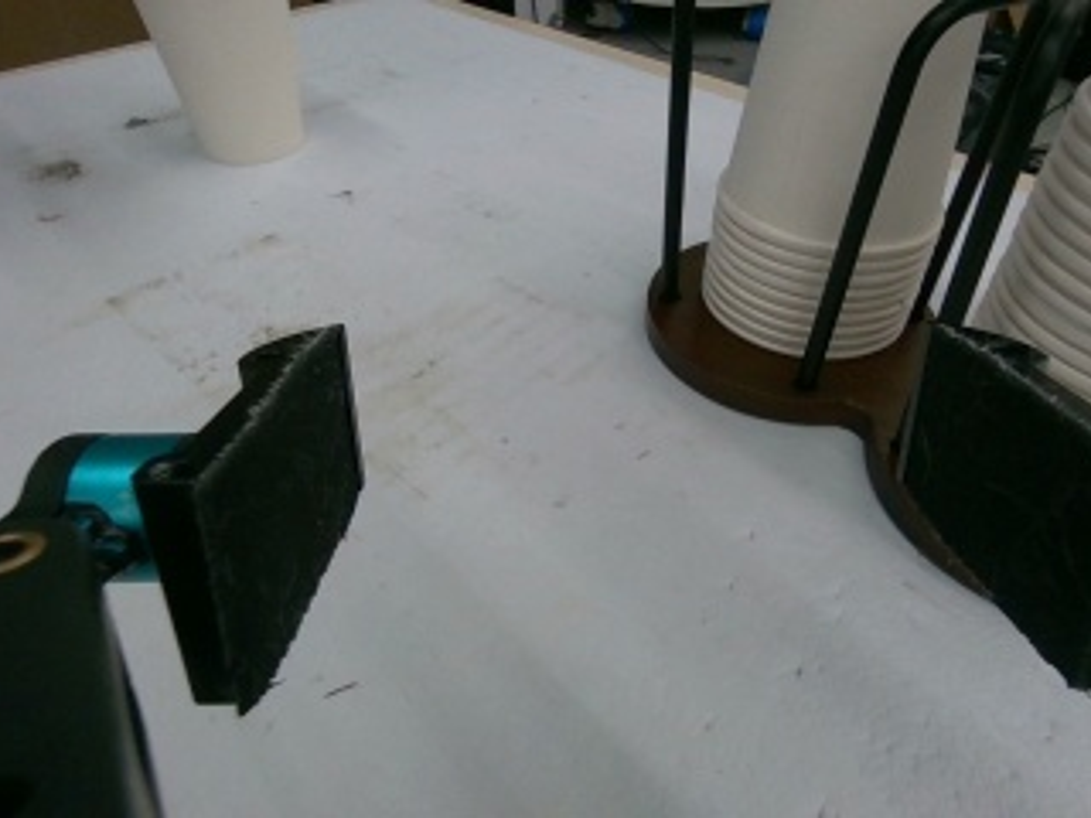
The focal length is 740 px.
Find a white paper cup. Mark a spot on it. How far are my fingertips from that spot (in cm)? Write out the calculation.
Where the fingertips would meet: pixel (630, 451), depth ≈ 11.2 cm
White paper cup: pixel (223, 39), depth ≈ 34.9 cm
Ahead = object depth - fingertip depth = 34.9 - 11.2 = 23.7 cm
Right of the fingertips ≈ -17.4 cm
Down from the fingertips ≈ -18.2 cm
Straight-line distance = √(ahead² + right² + down²) = √(23.7² + (-17.4)² + (-18.2)²) = 34.6 cm
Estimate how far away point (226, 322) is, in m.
0.287
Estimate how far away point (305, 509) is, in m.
0.093
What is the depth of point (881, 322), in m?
0.247
